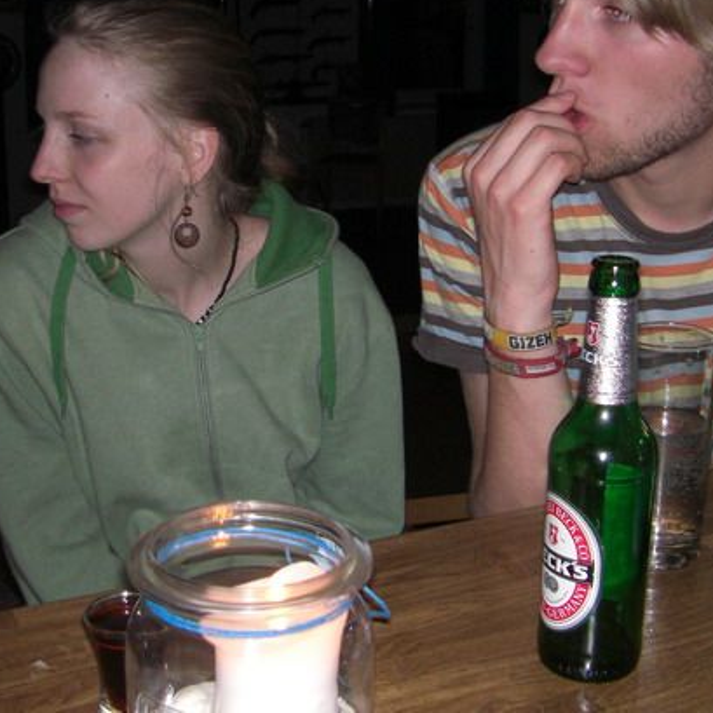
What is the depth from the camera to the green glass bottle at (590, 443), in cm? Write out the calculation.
Edge pixels: (621, 255), (590, 683)
Real size across the view ~ 24.2 cm
Apparent size = sqrt((621 - 590)**2 + (683 - 255)**2) = 429 px
Focal length ~ 1220 px
Distance = focal length * real size / apparent size = 1220 * 24.2 / 429 = 68.8 cm
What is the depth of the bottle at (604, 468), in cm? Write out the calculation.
Edge pixels: (618, 255), (585, 681)
Real size across the view ~ 24.2 cm
Apparent size = sqrt((618 - 585)**2 + (681 - 255)**2) = 427 px
Distance = focal length * real size / apparent size = 1220 * 24.2 / 427 = 69.1 cm
